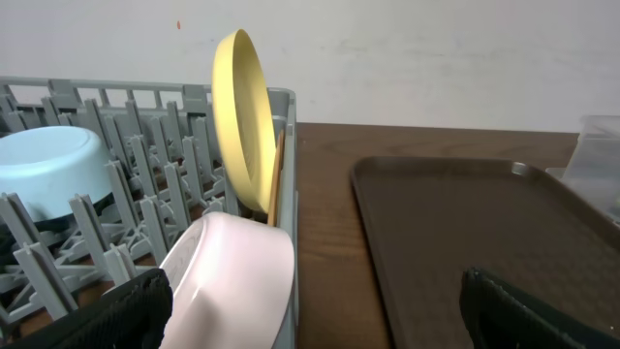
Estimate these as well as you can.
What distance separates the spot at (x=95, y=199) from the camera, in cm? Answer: 30.4 cm
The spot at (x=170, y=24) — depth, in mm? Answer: 522 mm
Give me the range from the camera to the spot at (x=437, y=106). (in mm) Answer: 604 mm
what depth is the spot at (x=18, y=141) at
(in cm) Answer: 29.9 cm
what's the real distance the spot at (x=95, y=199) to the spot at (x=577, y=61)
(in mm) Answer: 776 mm
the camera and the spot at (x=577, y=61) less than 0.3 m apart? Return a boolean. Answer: False
